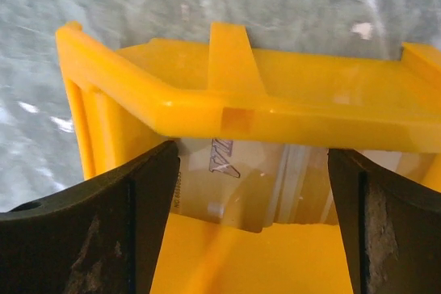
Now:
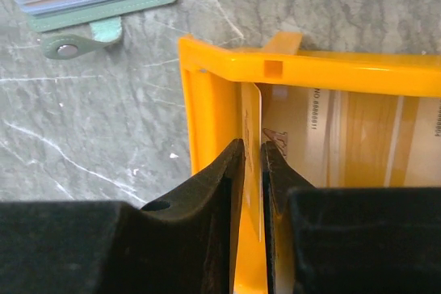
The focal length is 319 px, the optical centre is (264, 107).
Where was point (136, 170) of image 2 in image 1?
out of view
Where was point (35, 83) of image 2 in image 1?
out of view
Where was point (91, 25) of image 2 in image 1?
out of view
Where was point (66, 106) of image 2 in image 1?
out of view
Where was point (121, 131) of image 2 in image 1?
out of view
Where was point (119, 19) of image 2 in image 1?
out of view
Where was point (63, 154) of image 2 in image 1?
out of view
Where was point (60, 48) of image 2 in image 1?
out of view
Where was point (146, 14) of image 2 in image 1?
out of view
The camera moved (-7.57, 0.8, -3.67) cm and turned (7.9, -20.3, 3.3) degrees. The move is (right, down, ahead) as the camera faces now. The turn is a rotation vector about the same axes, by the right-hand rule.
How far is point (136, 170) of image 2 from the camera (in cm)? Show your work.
In image 1: out of view, so can't triangulate
Estimated depth ≈ 23.7 cm
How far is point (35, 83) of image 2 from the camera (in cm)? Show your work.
In image 1: out of view, so can't triangulate
Estimated depth ≈ 22.3 cm
